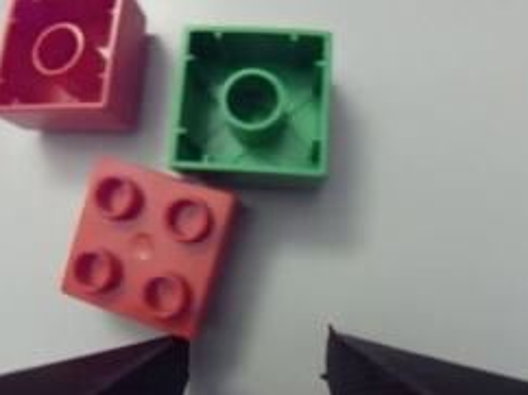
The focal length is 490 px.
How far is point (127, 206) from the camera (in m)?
0.100
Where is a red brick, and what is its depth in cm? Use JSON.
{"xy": [68, 57], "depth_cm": 11.1}
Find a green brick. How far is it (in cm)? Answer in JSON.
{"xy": [252, 97], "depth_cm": 10.6}
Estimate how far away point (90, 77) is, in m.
0.108
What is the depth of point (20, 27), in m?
0.107
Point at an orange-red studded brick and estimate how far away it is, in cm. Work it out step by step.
Location: (153, 243)
Opposite edges: (77, 227), (222, 270)
Size in pixels = √((222 - 77)² + (270 - 227)²) = 151 px
Real size ≈ 3.3 cm
Depth = focal length × real size / size in pixels = 490 × 3.3 / 151 = 10.7 cm
